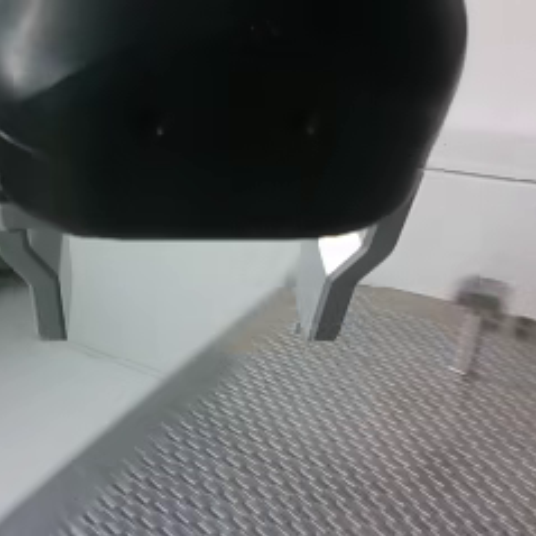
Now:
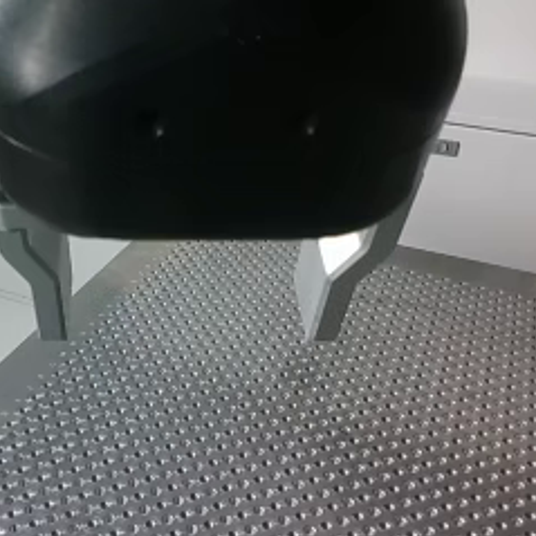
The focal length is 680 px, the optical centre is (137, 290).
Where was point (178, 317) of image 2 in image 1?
[299, 401]
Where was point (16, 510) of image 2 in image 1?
out of view
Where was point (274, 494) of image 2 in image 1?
out of view
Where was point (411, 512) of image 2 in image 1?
out of view
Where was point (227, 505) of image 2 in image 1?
out of view
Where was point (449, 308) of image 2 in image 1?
out of view
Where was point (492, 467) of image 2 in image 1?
out of view
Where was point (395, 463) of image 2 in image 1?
out of view
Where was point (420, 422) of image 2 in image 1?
out of view
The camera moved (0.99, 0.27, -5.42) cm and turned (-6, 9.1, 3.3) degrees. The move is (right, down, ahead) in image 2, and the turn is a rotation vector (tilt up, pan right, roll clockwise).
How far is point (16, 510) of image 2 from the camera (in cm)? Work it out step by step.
Same point in image 1: out of view, so can't triangulate
Estimated depth ~ 53.5 cm
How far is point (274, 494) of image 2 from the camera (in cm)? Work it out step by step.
Same point in image 1: out of view, so can't triangulate
Estimated depth ~ 54.8 cm
